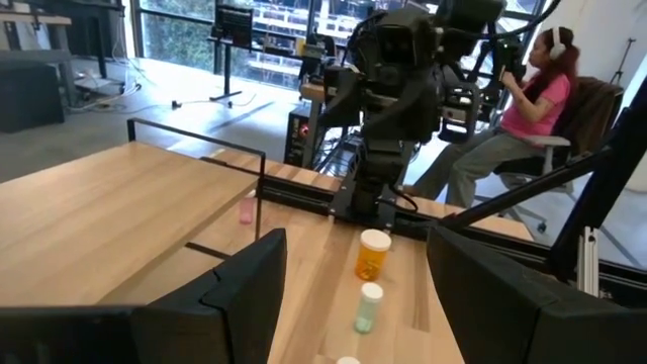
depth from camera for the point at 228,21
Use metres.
The point at 228,21 sits about 4.067 m away.
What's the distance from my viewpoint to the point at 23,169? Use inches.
Approximately 83.4 in.
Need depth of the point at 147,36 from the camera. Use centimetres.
It's about 449.1 cm away.
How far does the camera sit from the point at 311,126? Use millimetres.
Somewhere near 2009 mm.
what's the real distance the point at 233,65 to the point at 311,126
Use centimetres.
Straight line: 307.7 cm.
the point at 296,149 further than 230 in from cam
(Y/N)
N
